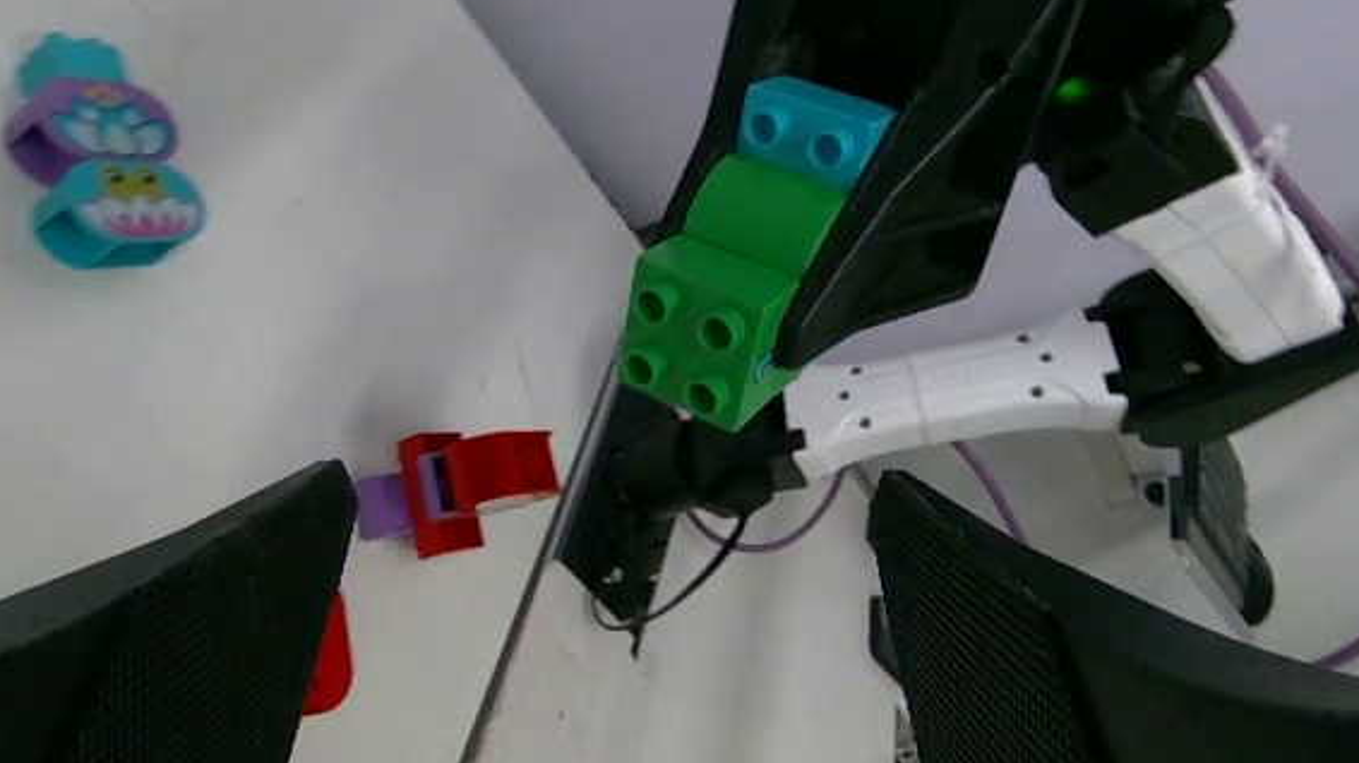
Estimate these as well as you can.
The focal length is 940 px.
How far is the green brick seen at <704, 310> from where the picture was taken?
Maybe 19.4 centimetres.

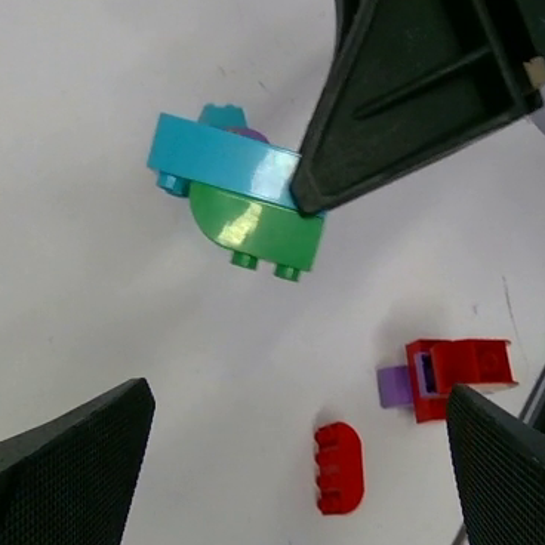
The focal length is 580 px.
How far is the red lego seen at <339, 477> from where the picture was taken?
Maybe 39.7 centimetres.

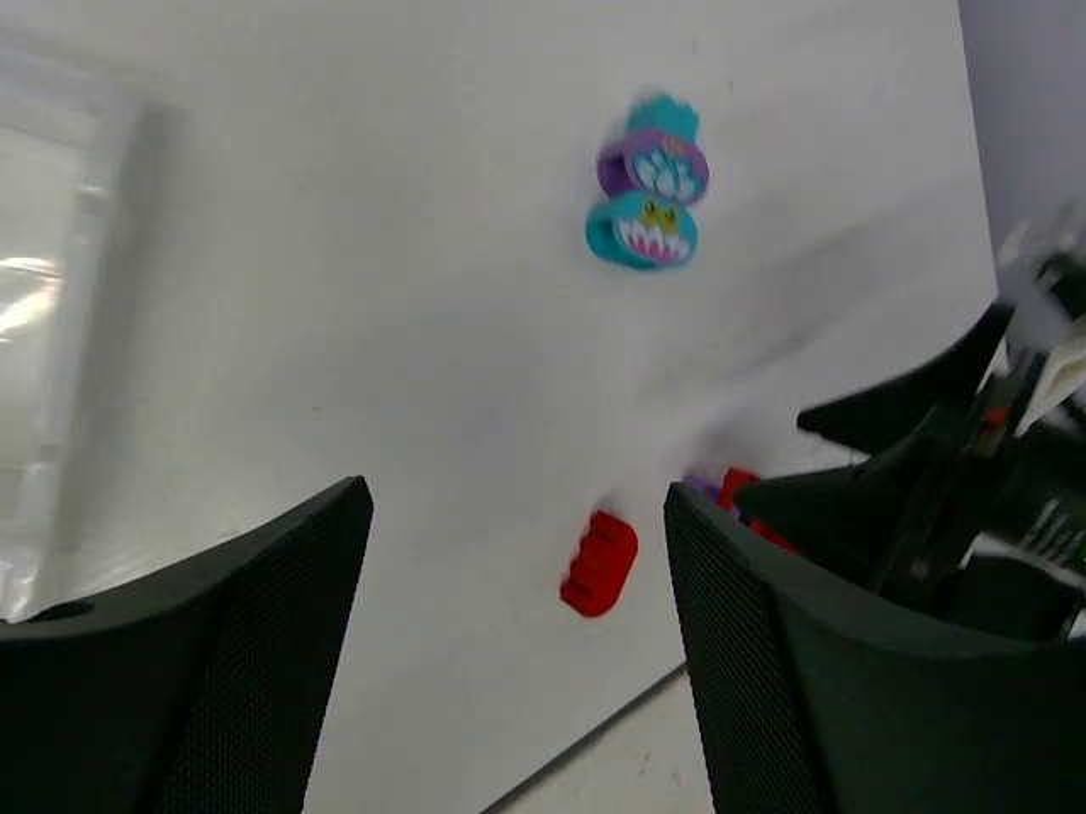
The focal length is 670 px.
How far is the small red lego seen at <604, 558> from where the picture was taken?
Maybe 39.2 centimetres.

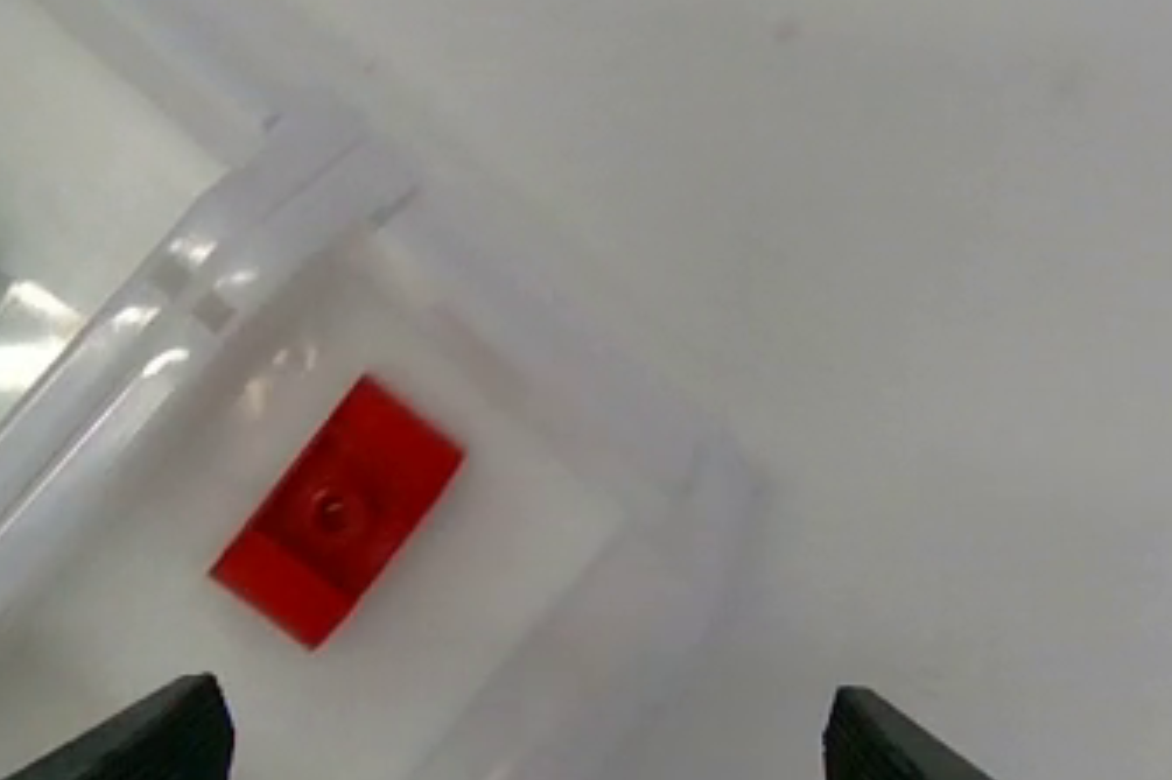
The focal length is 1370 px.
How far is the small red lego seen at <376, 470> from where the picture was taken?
Maybe 32.2 centimetres.

